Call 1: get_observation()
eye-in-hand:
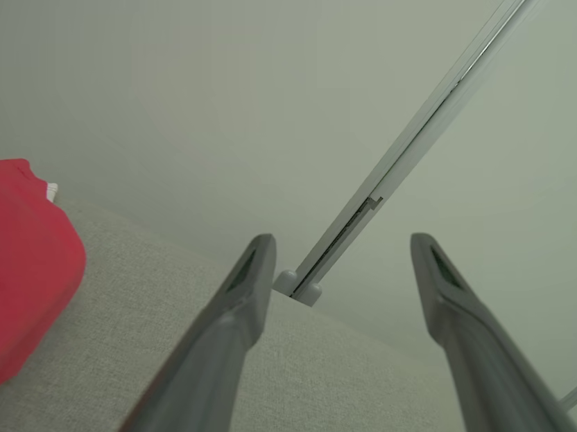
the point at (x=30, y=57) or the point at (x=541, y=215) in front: the point at (x=30, y=57)
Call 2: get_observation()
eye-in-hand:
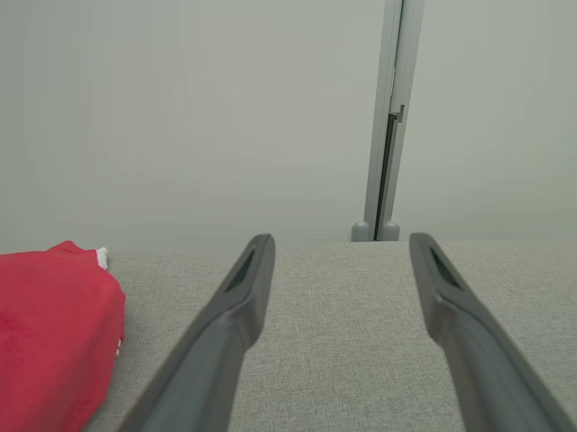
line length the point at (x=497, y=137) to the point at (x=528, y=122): 2.9 inches
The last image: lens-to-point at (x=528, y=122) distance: 25.6 inches
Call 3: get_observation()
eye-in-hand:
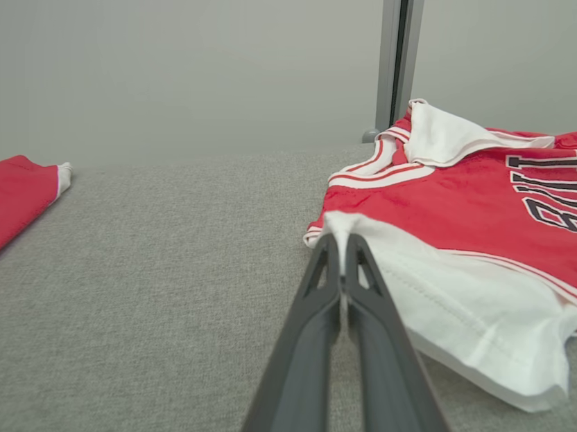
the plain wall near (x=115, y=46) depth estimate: 22.4 inches
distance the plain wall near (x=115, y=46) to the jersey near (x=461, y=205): 22.8 inches
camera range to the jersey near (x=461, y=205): 8.5 inches
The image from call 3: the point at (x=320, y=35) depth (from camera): 22.1 inches
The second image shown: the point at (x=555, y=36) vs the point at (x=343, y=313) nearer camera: the point at (x=343, y=313)
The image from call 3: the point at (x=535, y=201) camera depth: 8.2 inches
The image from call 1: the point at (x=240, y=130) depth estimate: 26.3 inches
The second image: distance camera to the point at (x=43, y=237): 30.0 inches
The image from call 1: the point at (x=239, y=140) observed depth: 26.6 inches
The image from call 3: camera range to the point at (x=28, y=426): 6.0 inches
